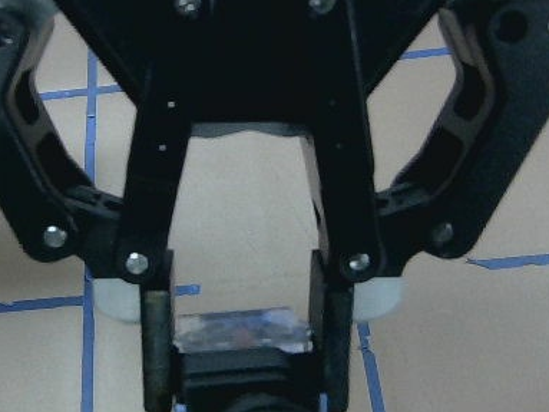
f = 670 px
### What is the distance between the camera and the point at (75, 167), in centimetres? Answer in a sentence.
The range from the camera to the point at (75, 167) is 18.2 centimetres.

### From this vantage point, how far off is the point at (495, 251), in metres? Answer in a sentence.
The depth of the point at (495, 251) is 0.615 metres.

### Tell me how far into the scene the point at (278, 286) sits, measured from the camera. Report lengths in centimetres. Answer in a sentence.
The estimated depth of the point at (278, 286) from the camera is 59.8 centimetres.

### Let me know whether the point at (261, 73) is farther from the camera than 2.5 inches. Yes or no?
Yes.

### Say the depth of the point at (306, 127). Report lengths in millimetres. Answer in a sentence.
The camera sees the point at (306, 127) at a depth of 155 millimetres.

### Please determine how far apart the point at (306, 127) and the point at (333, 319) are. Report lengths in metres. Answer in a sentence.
The distance of the point at (306, 127) from the point at (333, 319) is about 0.058 metres.

